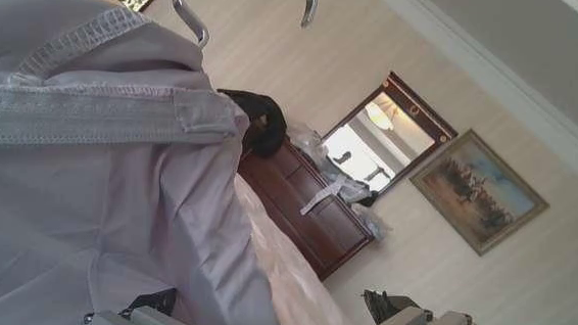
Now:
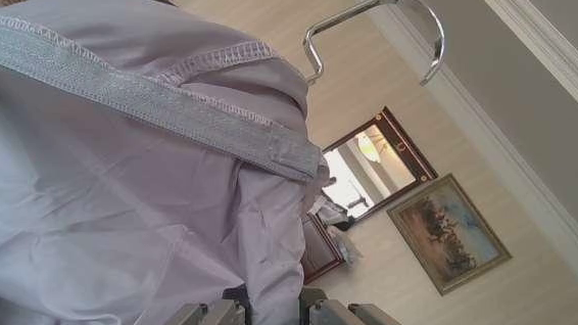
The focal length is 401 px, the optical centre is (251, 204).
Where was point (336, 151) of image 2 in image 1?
[347, 126]
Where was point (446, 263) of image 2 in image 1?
[480, 222]
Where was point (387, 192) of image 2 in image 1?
[407, 159]
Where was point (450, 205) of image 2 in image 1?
[476, 162]
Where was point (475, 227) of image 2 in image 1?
[505, 180]
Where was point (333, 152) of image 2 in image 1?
[344, 128]
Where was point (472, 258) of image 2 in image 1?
[507, 213]
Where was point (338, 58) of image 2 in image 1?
[334, 30]
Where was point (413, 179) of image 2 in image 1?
[432, 141]
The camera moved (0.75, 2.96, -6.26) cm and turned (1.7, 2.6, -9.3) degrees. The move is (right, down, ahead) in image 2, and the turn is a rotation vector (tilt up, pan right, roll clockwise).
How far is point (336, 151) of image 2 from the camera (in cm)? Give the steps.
Same point in image 1: (347, 126)
Lens distortion: small
Without the rotation = (347, 126) rotated by (-1.7, -2.6, 9.3) degrees = (338, 154)
Disparity in y = 154 - 151 = 3 px, too small to triangulate
Depth: about 355.2 cm
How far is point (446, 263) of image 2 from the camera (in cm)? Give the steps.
Same point in image 1: (480, 222)
Lens distortion: small
Without the rotation = (480, 222) rotated by (-1.7, -2.6, 9.3) degrees = (451, 268)
Disparity in x = 451 - 446 = 5 px, too small to triangulate
Depth: about 322.5 cm
